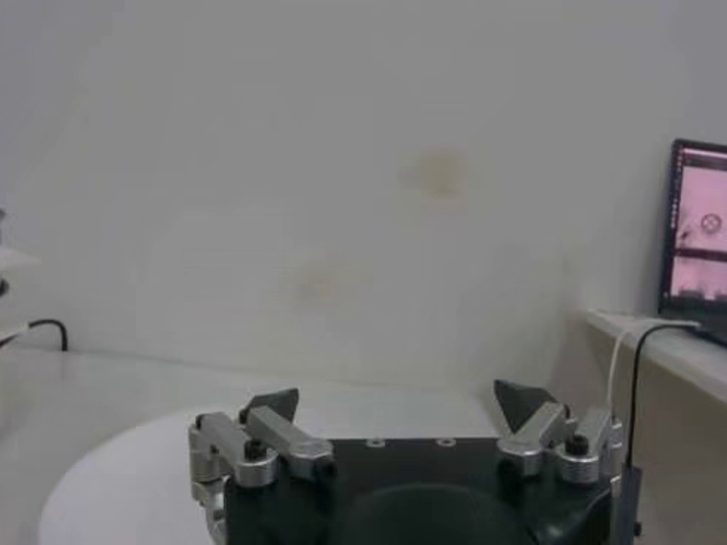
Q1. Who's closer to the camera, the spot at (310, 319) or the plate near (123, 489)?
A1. plate near (123, 489)

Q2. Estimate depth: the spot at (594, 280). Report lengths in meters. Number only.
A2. 0.714

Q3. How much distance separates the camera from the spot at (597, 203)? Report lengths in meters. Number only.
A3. 0.700

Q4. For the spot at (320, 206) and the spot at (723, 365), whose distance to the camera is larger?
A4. spot at (320, 206)

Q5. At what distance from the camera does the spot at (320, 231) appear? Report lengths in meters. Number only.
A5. 0.699

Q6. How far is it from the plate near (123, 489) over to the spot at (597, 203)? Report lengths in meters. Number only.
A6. 0.676

